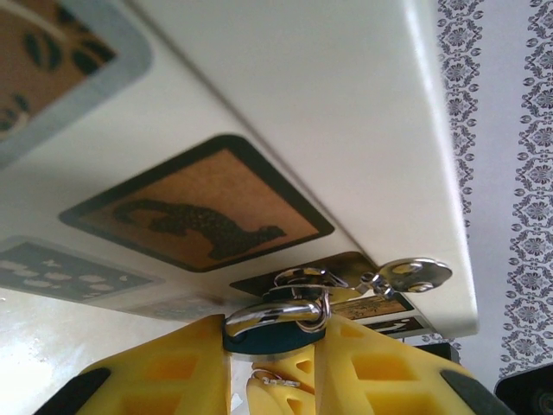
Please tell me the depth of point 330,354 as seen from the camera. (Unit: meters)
0.072 m
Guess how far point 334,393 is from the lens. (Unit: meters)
0.062 m
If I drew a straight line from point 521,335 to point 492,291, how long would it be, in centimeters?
8.2 cm
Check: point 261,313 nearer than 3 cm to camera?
no
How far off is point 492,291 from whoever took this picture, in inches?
23.5 in
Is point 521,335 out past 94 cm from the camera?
no
